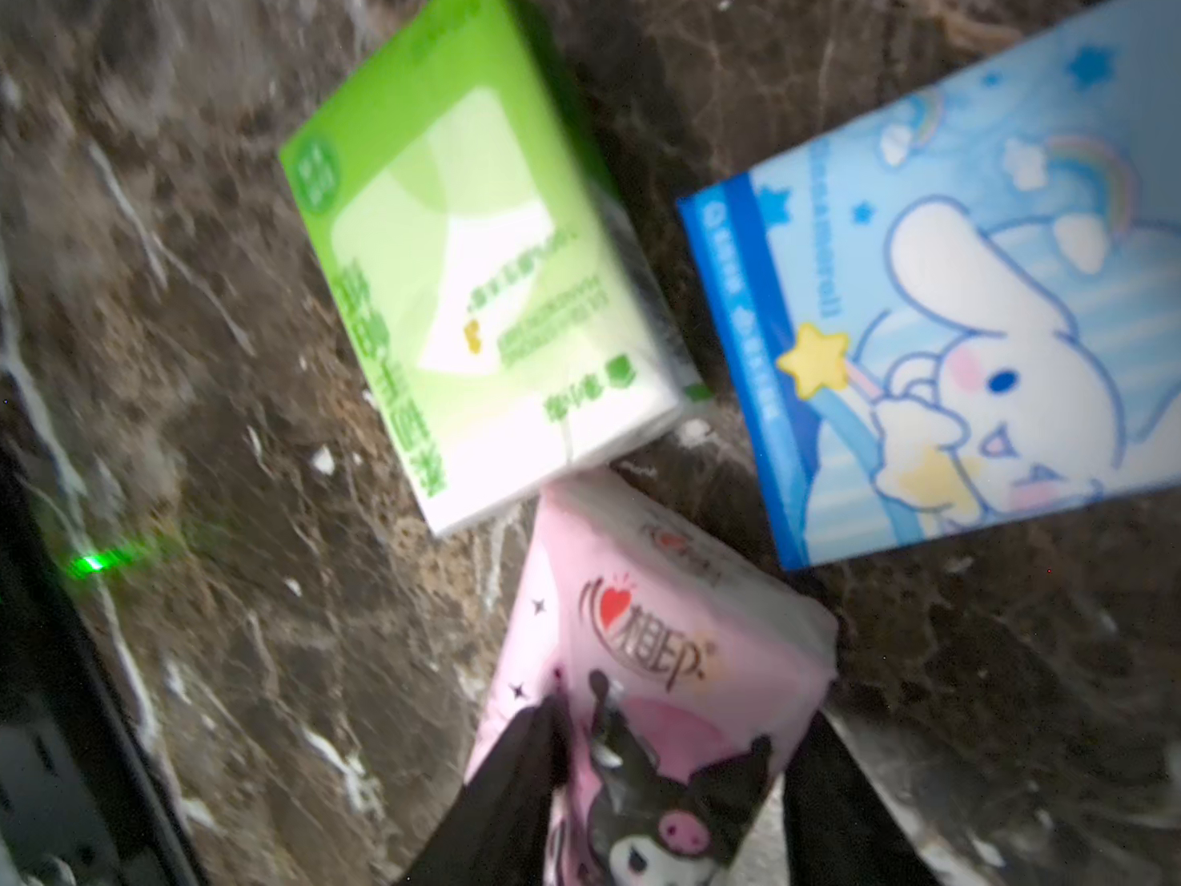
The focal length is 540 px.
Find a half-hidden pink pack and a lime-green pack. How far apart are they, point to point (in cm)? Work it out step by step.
Half-hidden pink pack: pixel (681, 650), depth ~ 8.1 cm
Lime-green pack: pixel (495, 290), depth ~ 8.3 cm
Difference in the image plane ~ 5.8 cm
Depth difference = 8.3 - 8.1 = 0.2 cm
Straight-line distance = sqrt(difference in the image plane**2 + depth difference**2) = sqrt(5.8**2 + 0.2**2) = 5.8 cm
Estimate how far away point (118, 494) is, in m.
0.170
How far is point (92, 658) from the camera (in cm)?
18.6
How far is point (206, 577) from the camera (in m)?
0.160
